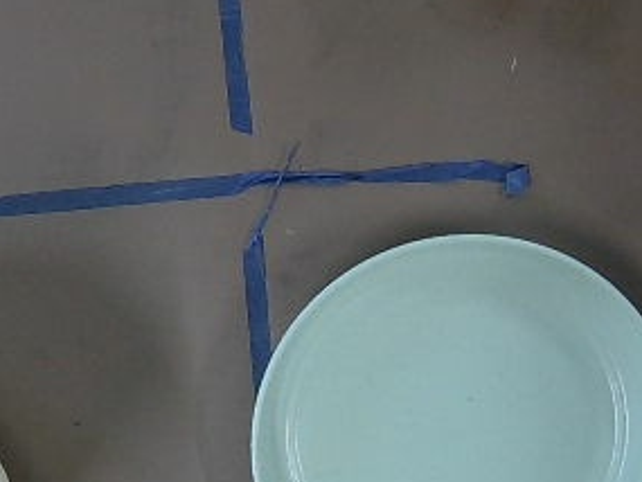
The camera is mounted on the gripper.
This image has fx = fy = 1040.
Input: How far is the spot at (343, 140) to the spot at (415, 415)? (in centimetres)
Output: About 13.6 cm, straight-line.
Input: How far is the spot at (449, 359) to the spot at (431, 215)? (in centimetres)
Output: About 6.9 cm, straight-line.
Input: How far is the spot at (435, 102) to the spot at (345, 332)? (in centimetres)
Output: About 11.6 cm, straight-line.
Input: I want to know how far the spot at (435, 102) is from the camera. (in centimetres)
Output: 49.4 cm.
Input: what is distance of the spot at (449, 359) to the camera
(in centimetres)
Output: Approximately 50.0 cm.
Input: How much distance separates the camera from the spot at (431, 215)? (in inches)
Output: Close to 19.7 in.
